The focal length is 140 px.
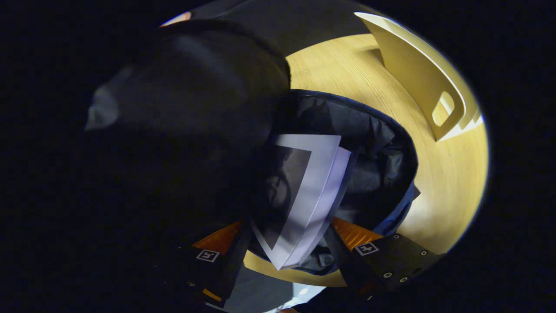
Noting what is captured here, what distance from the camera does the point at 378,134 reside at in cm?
15.3

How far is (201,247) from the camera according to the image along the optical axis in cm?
7.7

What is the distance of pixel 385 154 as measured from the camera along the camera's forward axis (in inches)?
6.16

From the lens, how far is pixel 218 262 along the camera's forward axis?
0.062 metres

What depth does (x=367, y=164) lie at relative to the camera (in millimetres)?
180

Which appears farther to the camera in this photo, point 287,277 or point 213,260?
point 287,277

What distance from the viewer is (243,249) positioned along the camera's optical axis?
4.14 inches

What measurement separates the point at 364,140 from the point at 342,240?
0.508ft

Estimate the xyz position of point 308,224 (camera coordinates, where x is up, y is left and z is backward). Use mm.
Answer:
(-49, -27, -103)

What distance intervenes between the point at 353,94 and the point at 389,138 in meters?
0.180

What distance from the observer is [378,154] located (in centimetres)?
16.8

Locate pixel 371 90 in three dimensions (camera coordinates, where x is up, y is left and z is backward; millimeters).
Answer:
(201, -217, -217)

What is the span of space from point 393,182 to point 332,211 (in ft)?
0.440

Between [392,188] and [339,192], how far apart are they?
5.19 inches

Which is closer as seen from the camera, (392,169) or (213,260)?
(213,260)

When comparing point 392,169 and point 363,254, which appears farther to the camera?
point 392,169

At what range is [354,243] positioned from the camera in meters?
0.080
